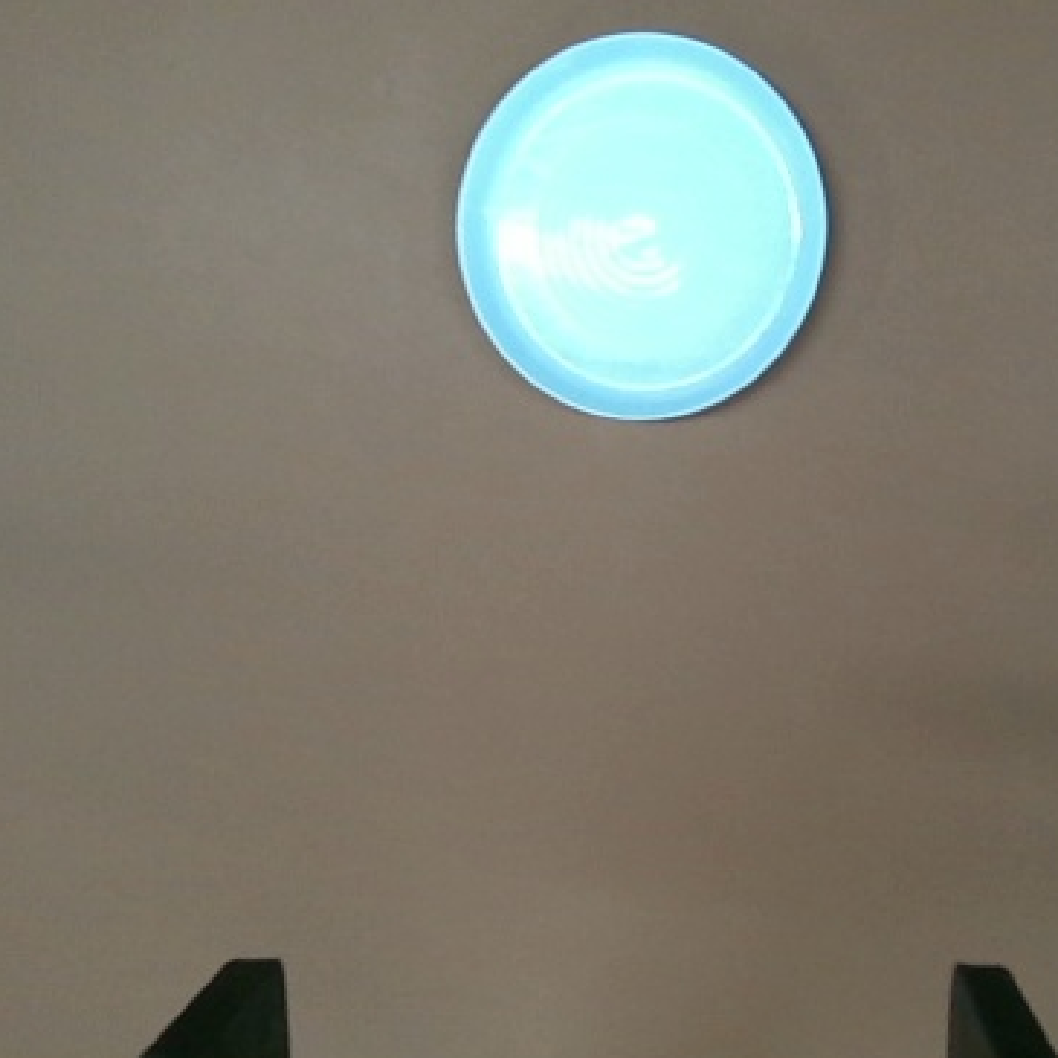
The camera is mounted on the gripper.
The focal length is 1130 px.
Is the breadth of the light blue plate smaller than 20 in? Yes.
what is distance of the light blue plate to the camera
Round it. 22 in.
